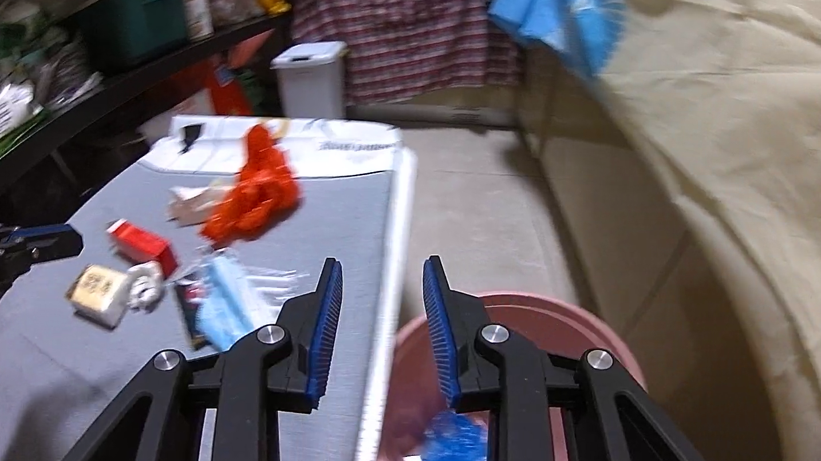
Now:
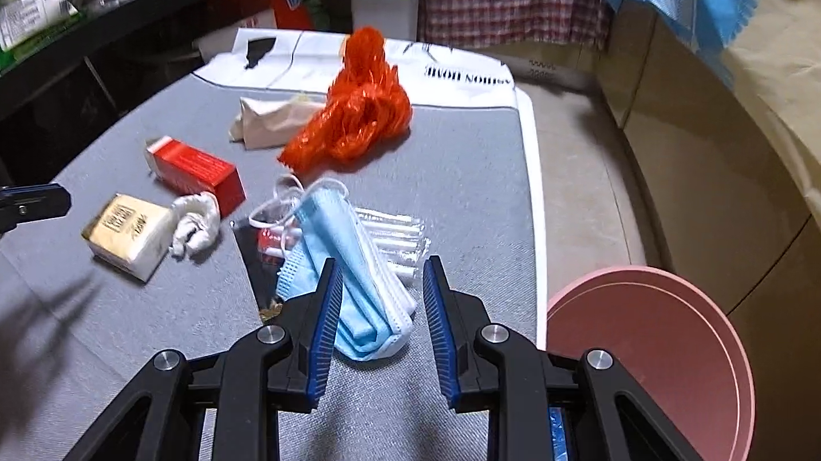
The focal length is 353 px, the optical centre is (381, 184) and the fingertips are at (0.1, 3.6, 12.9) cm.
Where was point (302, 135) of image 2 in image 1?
[214, 215]
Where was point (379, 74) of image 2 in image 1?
[269, 161]
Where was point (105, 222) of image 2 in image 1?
[81, 286]
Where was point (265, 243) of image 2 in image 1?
[191, 295]
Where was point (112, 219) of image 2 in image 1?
[86, 283]
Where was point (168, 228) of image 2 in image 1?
[127, 288]
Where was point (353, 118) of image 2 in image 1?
[251, 199]
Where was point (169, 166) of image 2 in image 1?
[123, 242]
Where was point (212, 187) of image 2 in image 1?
[156, 257]
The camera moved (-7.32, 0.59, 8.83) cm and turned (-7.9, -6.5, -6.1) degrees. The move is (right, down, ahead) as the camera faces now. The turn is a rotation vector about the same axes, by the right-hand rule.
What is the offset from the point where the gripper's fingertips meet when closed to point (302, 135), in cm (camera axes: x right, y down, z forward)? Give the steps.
Same point in image 1: (214, 215)
Lens distortion: too large to triangulate
Depth ≈ 26.2 cm
Right of the camera ≈ -6.1 cm
Down from the camera ≈ -3.7 cm
From the fingertips = (right, down, depth) − fingertips = (-6.1, -3.7, 26.2) − (0.1, 3.6, 12.9) = (-6.2, -7.3, 13.3) cm
Would the fingertips close on that exact spot? no
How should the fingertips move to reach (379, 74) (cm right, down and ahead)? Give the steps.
Same point in image 1: (269, 161)
Lens distortion: too large to triangulate
Depth ≈ 29.9 cm
Right of the camera ≈ -0.2 cm
Down from the camera ≈ -9.7 cm
From the fingertips = (right, down, depth) − fingertips = (-0.2, -9.7, 29.9) − (0.1, 3.6, 12.9) = (-0.3, -13.3, 17.0) cm
Would the fingertips close on that exact spot? no
